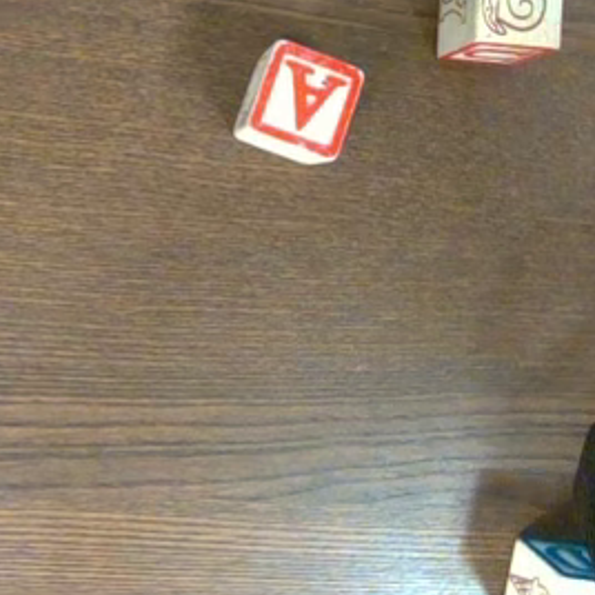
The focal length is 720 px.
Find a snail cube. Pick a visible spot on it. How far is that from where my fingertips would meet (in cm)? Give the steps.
Where the fingertips would meet: at (218, 467), depth ≈ 9.5 cm
Snail cube: at (502, 5), depth ≈ 23.2 cm
Forward = object depth - fingertip depth = 23.2 - 9.5 = 13.7 cm
Right of the fingertips ≈ 9.0 cm
Down from the fingertips ≈ -10.0 cm
Straight-line distance = √(forward² + right² + down²) = √(13.7² + 9.0² + (-10.0)²) = 19.2 cm
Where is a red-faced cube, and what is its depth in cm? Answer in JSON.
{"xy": [298, 101], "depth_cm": 22.3}
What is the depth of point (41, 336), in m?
0.244
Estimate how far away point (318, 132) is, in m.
0.224
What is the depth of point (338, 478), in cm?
25.8
